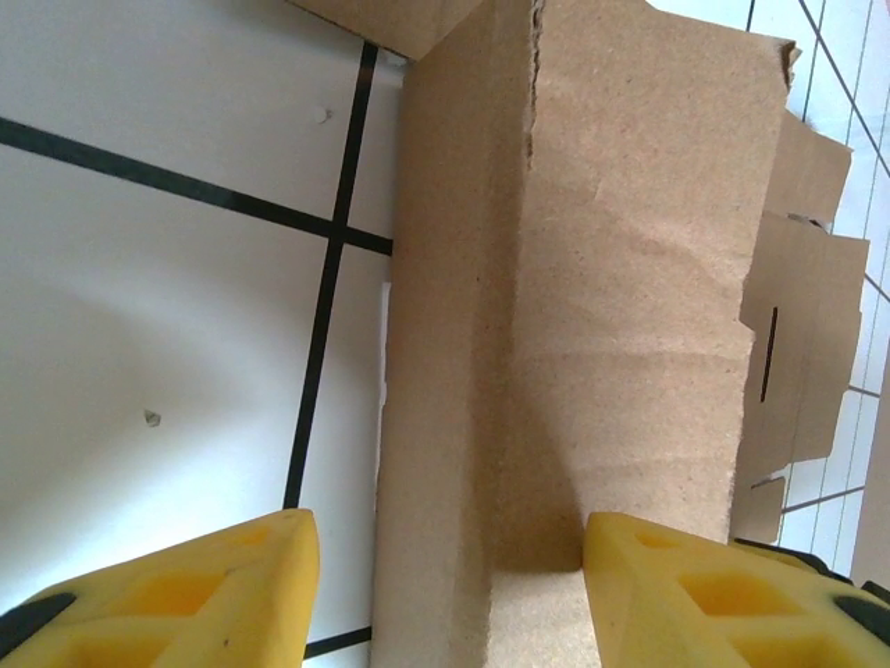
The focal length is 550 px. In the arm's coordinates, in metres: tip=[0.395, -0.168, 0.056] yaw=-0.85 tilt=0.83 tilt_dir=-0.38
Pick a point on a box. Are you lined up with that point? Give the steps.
Box: at (626, 279)
Going straight down, the gripper lands at: (310, 468)
Offset right in the image ≈ 0.034 m
Offset up in the image ≈ 0.043 m
Image right, in the arm's axes = (cos(yaw), sin(yaw)) = (cos(-0.85), sin(-0.85)) = (0.660, -0.751)
Image up, in the arm's axes = (-sin(yaw), cos(yaw)) = (0.751, 0.660)
Move = offset right × image right + offset up × image up = 0.034 × (0.660, -0.751) + 0.043 × (0.751, 0.660) = (0.055, 0.003) m
Target = tip + move = (0.395, -0.168) + (0.055, 0.003) = (0.450, -0.165) m
Distance to move = √(0.055² + 0.003²) = 0.055 m
Lined up (within 0.02 m)? 0.055 ≥ 0.02, so no
